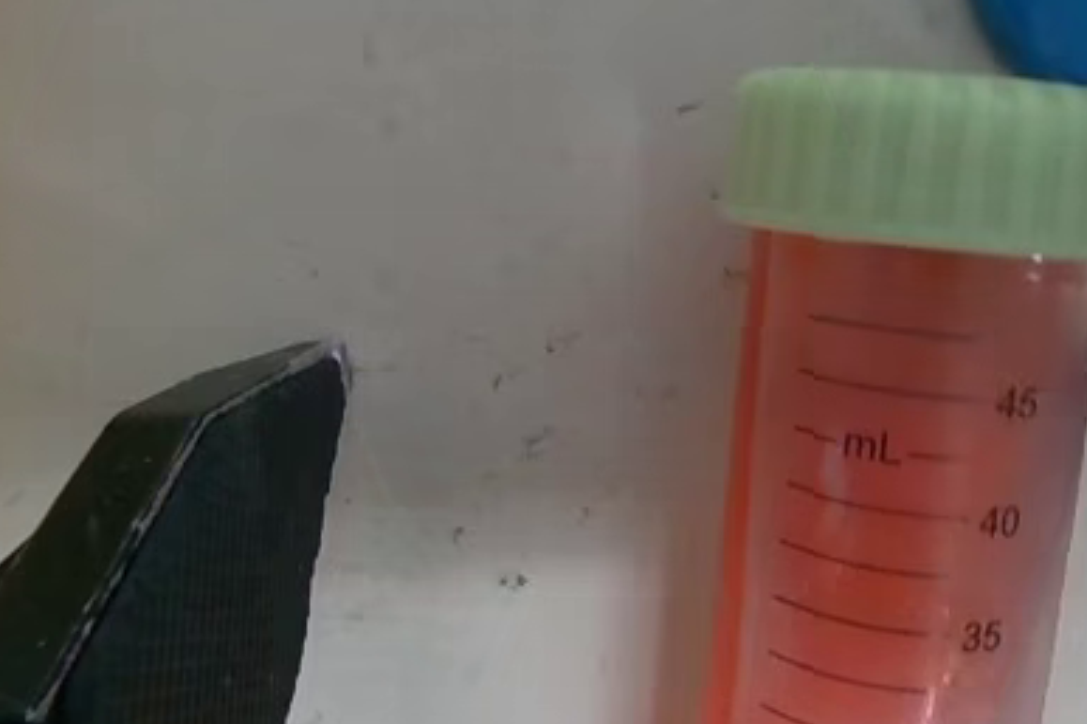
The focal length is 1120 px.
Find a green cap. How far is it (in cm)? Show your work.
Position in the image: (880, 156)
Edge pixels: (940, 246), (956, 77)
Span in pixels = √((956 − 940)² + (246 − 77)²) = 170 px
Real span ≈ 1.3 cm
Distance from the camera = focal length × real span / span in pixels = 1120 × 1.3 / 170 = 8.6 cm
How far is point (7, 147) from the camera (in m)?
0.099
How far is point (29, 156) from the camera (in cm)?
9.9
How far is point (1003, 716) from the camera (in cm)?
9.7
